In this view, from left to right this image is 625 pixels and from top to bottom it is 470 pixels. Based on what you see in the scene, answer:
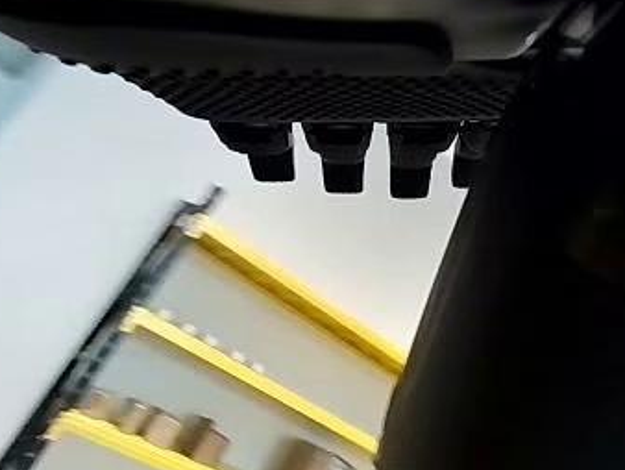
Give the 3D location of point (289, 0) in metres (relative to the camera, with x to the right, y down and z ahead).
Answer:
(-0.002, -0.024, 0.060)

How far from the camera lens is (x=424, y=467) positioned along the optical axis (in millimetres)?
78

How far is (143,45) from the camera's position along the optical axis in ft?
0.226

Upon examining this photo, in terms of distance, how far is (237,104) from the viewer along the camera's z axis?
0.302 ft

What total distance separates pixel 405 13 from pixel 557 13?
1.6 centimetres

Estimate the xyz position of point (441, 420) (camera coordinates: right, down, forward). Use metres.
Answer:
(0.017, 0.026, 0.075)

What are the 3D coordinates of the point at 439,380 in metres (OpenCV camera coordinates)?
(0.017, 0.020, 0.076)

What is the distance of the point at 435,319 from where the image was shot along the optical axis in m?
0.081

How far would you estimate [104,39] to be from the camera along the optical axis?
6.9cm

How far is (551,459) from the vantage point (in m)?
0.066

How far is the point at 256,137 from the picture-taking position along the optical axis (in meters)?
0.121

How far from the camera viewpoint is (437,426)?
0.076 metres

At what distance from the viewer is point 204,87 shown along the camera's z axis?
0.084 meters
